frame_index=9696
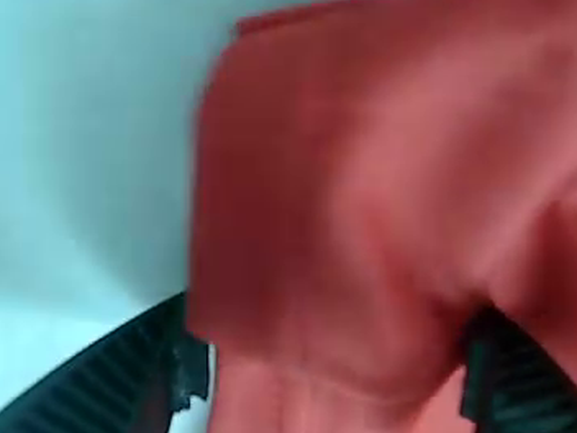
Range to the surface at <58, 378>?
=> about 0.101 m
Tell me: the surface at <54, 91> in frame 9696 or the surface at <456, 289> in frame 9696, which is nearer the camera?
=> the surface at <54, 91> in frame 9696
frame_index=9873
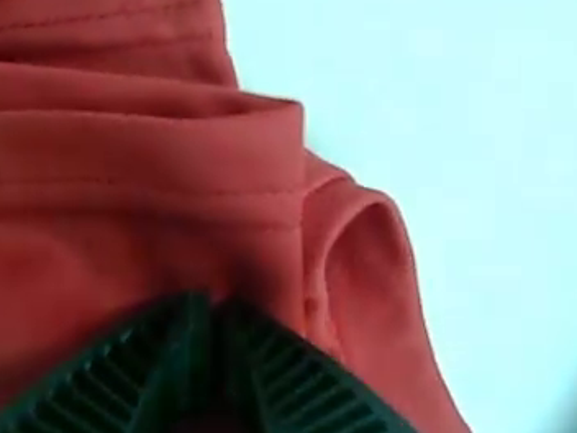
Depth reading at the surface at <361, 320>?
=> about 0.139 m
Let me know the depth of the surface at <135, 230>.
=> about 0.127 m
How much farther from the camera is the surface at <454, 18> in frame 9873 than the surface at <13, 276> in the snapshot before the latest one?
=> 0.033 m
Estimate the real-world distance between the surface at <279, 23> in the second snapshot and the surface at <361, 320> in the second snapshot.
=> about 0.059 m
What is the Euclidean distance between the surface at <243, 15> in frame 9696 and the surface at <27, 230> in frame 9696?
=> about 0.047 m
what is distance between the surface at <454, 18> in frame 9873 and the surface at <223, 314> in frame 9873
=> about 0.075 m
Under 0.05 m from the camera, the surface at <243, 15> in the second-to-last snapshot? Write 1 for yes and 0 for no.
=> 0
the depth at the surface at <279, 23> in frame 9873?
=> about 0.142 m
